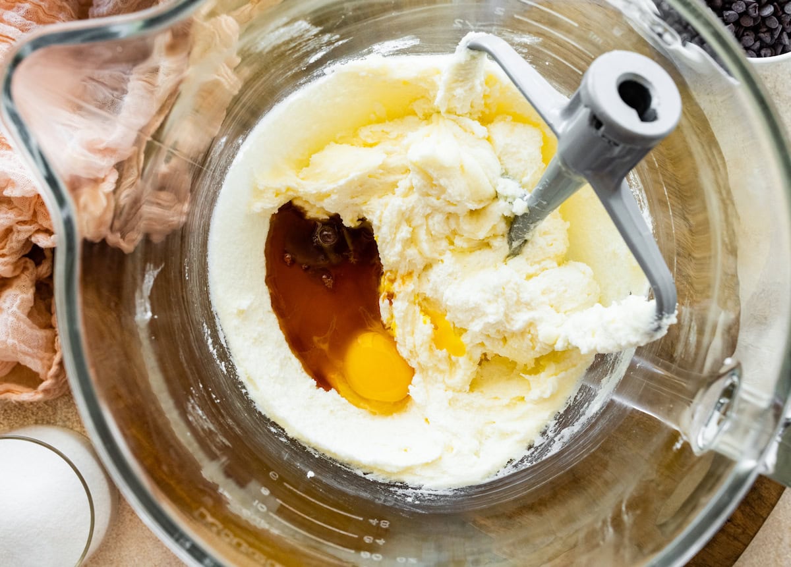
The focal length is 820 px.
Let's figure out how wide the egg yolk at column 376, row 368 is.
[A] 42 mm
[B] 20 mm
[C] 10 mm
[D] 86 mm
[A] 42 mm
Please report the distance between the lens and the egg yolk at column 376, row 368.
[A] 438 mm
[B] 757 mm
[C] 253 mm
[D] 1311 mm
[A] 438 mm
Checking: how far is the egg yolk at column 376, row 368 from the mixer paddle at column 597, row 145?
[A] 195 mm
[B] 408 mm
[A] 195 mm
